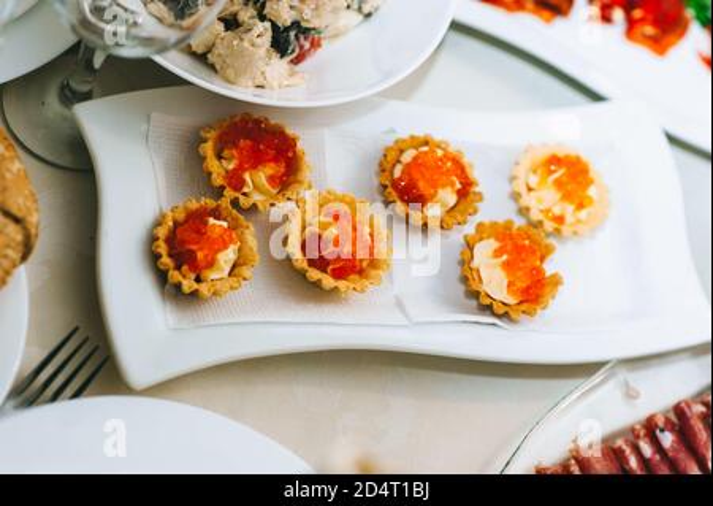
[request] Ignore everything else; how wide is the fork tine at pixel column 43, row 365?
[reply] 3 mm
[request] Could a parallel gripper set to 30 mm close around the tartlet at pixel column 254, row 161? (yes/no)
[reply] no
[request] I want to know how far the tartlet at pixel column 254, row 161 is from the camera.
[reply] 579 mm
